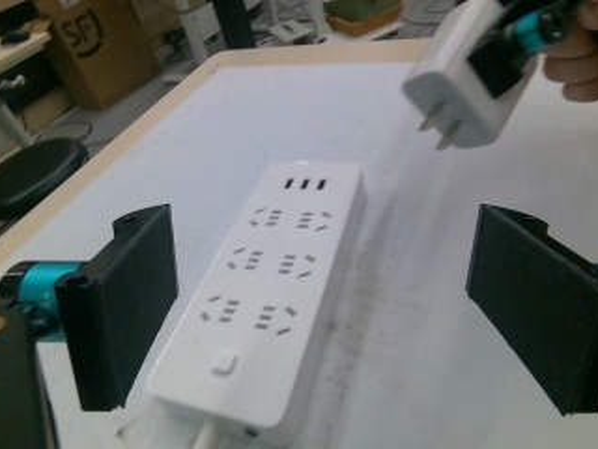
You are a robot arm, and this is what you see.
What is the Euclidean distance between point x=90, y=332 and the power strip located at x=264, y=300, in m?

0.189m

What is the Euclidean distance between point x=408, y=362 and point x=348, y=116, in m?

0.296m

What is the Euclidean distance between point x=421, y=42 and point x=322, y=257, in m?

0.430m

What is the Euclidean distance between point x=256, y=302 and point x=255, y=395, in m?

0.060m

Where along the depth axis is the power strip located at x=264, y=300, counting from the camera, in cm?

25.6cm

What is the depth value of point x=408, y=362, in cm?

23.8cm

